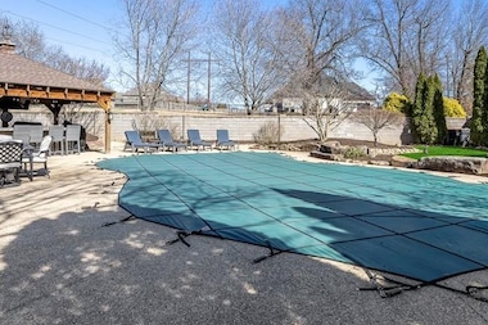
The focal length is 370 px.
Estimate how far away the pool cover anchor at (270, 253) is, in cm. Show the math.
Opposite edges: (270, 241), (254, 263)
Actual size ≈ 27.6 cm
Apparent size = √((270 - 254)² + (263 - 241)²) = 27 px
Depth = focal length × actual size / apparent size = 370 × 27.6 / 27 = 378.2 cm
